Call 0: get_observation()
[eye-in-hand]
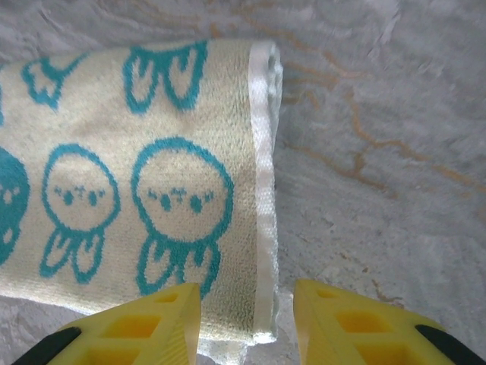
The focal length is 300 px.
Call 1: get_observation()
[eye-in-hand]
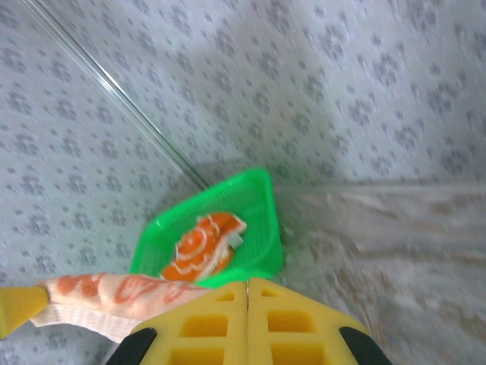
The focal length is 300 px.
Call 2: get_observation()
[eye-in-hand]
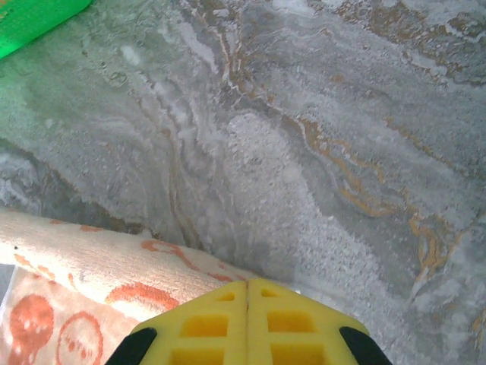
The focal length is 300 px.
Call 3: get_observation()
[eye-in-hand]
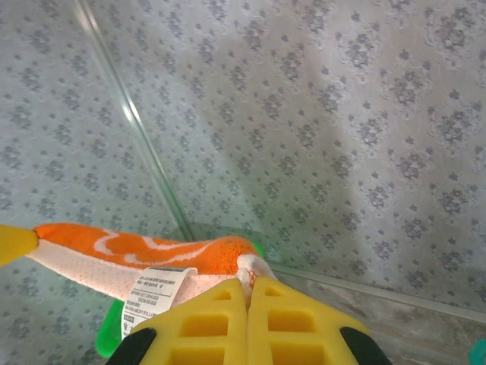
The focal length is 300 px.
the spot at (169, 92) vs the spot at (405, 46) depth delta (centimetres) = 30.2
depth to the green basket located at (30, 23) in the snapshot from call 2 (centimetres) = 30.9
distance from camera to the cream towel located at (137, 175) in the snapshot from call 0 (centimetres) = 12.5
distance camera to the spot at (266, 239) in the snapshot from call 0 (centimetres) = 10.4
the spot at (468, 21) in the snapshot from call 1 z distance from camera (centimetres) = 33.7
